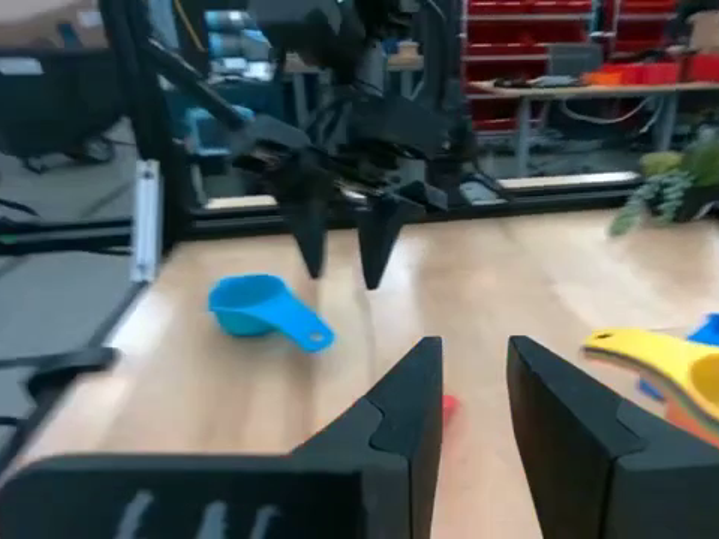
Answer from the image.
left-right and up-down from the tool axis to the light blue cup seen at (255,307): Left: 15.1 centimetres, down: 11.1 centimetres
